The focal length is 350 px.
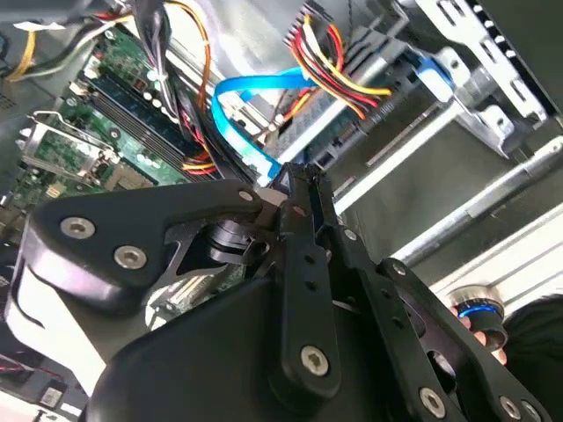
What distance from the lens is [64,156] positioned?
334 millimetres

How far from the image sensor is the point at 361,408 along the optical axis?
0.065 metres

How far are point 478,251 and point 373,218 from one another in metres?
0.104

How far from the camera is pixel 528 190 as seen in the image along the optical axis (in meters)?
0.158

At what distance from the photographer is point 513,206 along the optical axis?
0.532 ft

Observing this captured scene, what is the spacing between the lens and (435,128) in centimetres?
16.5

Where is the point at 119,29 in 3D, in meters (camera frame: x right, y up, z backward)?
(-0.128, 0.144, -0.275)

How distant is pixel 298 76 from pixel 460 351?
19.0 centimetres

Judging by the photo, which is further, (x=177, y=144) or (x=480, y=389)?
(x=177, y=144)

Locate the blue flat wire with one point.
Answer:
[237, 89]

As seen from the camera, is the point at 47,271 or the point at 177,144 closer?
the point at 47,271

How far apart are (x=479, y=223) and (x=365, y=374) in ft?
0.418

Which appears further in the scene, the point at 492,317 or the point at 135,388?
the point at 492,317

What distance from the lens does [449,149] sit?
24.3 cm

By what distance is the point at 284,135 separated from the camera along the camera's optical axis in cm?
22.1

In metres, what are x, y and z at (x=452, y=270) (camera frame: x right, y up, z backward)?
(0.092, -0.032, -0.184)

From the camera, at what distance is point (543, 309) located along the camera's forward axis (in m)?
0.680

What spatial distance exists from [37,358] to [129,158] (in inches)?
7.48
